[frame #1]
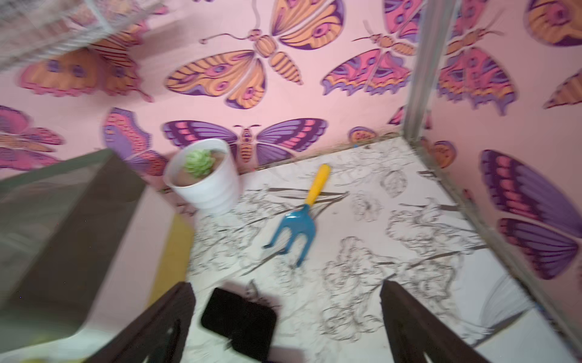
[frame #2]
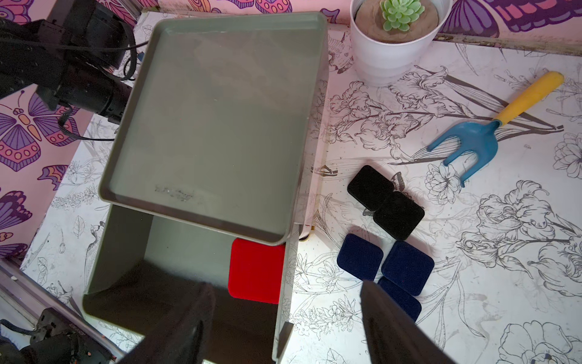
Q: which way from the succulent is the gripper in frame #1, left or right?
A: right
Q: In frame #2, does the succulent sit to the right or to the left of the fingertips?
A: right
